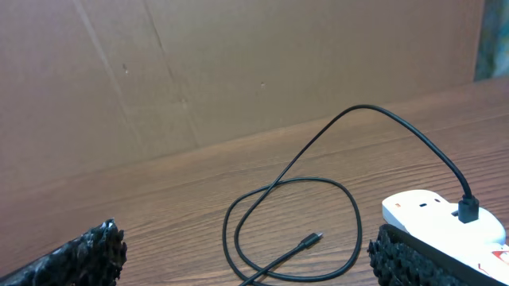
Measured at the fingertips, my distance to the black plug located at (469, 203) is 20.9 cm.
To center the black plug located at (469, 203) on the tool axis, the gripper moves 17.5 cm to the right and 6.0 cm down.
